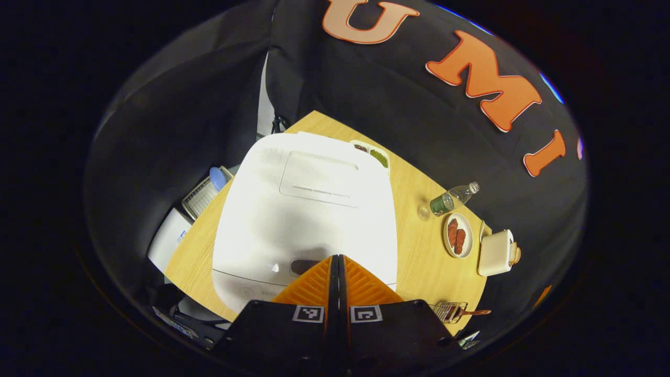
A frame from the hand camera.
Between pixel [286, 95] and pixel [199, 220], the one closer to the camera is pixel [199, 220].
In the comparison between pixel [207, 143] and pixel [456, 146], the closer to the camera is pixel [456, 146].
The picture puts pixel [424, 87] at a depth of 37.2 cm.
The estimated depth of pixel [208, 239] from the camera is 27.3 cm.
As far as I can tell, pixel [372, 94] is 50.0 cm from the camera.
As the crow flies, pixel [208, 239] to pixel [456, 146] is 80.2 cm.
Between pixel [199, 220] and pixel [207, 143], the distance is 56.9 cm.
